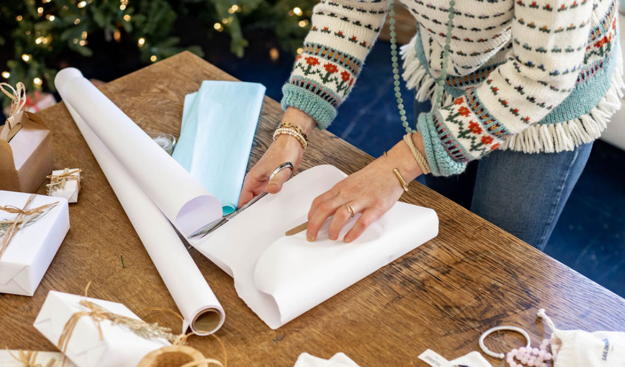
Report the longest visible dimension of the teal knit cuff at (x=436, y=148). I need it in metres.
0.10
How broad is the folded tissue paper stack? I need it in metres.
0.12
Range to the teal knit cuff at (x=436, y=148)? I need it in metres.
1.24
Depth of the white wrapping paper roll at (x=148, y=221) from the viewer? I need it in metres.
1.27
